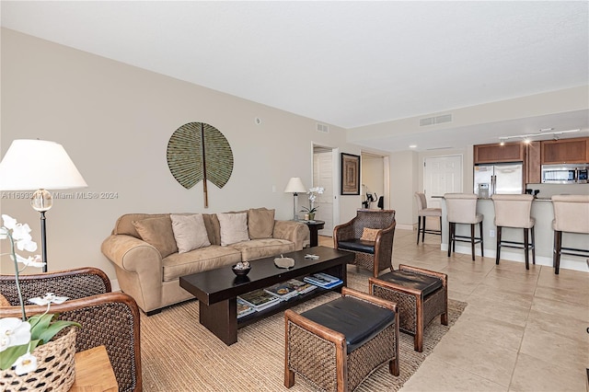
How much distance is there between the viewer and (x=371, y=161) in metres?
8.98

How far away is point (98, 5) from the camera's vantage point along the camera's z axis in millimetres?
2232

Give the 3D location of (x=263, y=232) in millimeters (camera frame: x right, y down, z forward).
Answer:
(-451, 532, 4141)

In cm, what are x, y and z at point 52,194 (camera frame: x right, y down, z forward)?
(-241, -1, 283)

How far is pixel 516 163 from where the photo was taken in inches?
263

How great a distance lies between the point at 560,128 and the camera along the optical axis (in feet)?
16.8

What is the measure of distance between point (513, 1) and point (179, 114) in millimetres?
3615

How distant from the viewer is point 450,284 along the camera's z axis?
11.2ft

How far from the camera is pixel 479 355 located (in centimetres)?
198

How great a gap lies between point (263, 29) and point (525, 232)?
176 inches

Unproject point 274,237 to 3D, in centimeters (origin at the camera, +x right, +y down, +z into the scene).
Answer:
(-29, 62, 418)

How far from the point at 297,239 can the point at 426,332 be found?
200cm

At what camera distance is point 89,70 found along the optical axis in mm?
3061

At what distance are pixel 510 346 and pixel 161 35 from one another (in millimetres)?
3914

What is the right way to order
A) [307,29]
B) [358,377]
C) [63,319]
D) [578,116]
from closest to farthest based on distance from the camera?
[63,319], [358,377], [307,29], [578,116]

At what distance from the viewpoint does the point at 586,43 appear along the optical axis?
2.80 metres

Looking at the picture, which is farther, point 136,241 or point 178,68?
point 178,68

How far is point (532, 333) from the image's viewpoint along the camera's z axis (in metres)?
2.26

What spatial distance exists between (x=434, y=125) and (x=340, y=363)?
4.92 metres

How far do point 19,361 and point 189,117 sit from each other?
11.6ft

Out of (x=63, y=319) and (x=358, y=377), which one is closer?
(x=63, y=319)

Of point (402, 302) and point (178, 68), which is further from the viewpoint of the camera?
point (178, 68)

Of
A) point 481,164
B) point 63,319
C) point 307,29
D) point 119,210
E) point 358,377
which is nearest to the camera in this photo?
point 63,319
